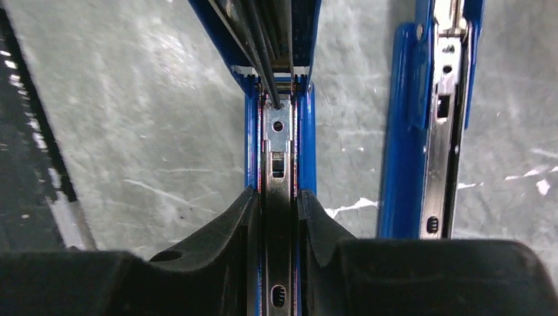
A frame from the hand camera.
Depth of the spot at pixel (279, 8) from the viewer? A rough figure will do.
8 cm
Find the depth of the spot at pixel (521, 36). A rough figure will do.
15 cm
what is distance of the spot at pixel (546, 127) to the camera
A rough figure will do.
17 cm
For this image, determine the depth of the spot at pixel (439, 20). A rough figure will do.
13 cm
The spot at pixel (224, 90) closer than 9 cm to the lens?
no
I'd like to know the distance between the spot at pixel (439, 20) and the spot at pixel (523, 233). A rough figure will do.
13 cm
